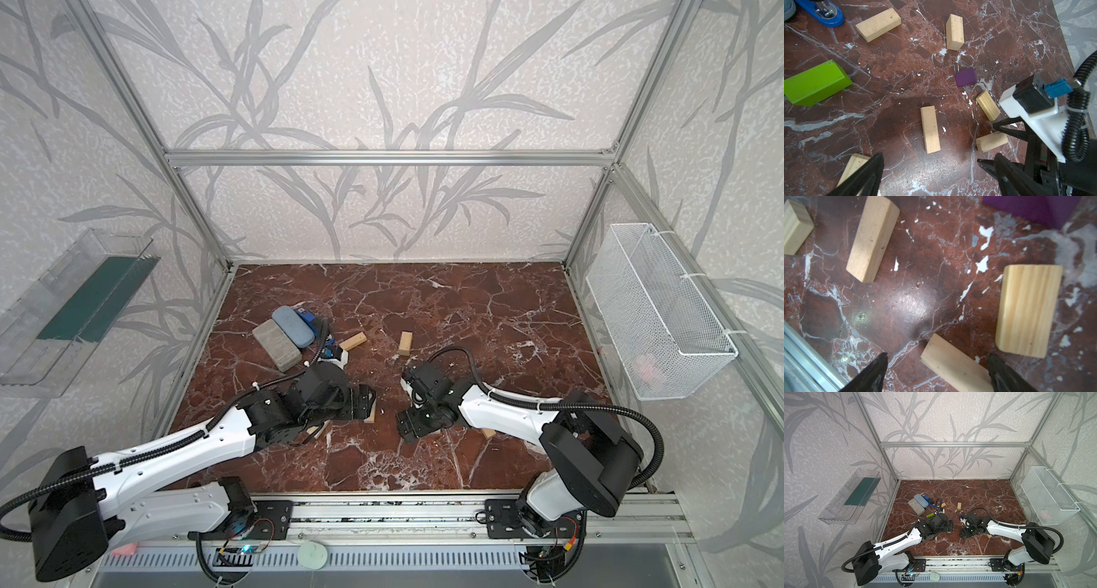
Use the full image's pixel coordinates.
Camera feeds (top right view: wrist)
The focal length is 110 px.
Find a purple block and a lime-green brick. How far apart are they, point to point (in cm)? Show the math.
Purple block: pixel (965, 76), depth ≈ 23.7 cm
Lime-green brick: pixel (816, 83), depth ≈ 14.2 cm
Difference across the image ≈ 21.7 cm
Depth difference = 23.7 − 14.2 = 9.5 cm
Straight-line distance = √(difference across the image² + depth difference²) = √(21.7² + 9.5²) = 23.7 cm
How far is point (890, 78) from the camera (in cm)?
20.2
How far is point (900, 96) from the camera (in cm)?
20.3
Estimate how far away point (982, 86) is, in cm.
27.1
